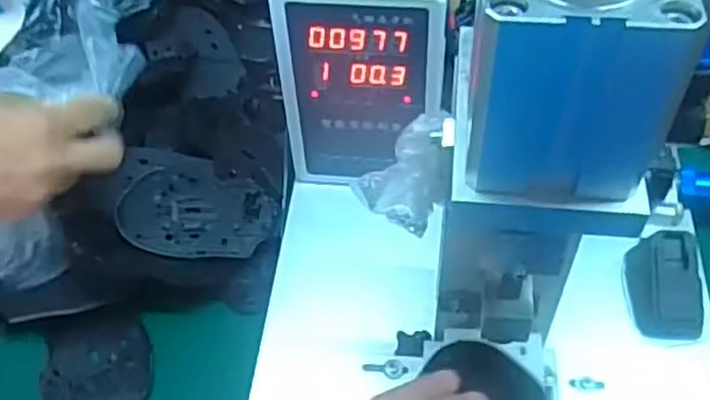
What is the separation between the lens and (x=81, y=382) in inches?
19.95

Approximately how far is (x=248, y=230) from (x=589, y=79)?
37.0 cm

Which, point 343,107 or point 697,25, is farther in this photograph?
point 343,107

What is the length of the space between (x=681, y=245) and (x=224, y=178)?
0.33 metres

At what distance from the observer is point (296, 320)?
51.0cm

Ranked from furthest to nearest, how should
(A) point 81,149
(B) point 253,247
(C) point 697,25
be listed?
(B) point 253,247, (A) point 81,149, (C) point 697,25

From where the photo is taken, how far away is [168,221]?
536 millimetres

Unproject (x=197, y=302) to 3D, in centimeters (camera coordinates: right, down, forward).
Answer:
(-11.5, 7.4, 53.6)

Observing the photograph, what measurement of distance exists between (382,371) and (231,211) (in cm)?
17.5

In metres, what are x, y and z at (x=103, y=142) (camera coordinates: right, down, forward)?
(-0.155, -0.035, 0.454)

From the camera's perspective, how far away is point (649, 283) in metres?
0.49

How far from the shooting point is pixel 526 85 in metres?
0.22

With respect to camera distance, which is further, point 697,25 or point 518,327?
point 518,327

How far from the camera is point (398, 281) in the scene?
21.27 inches

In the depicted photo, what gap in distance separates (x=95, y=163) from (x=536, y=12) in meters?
0.32

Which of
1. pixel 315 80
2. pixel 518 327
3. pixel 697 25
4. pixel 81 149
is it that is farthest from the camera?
pixel 315 80

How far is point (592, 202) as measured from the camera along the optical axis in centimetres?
26.4

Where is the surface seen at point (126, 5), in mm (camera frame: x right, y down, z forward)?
(-202, -171, 648)

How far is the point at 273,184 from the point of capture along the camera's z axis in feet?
1.88

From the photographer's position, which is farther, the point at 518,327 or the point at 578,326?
the point at 578,326

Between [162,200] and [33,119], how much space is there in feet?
0.50

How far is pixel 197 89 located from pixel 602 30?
1.613 ft

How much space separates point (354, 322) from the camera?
20.33 inches
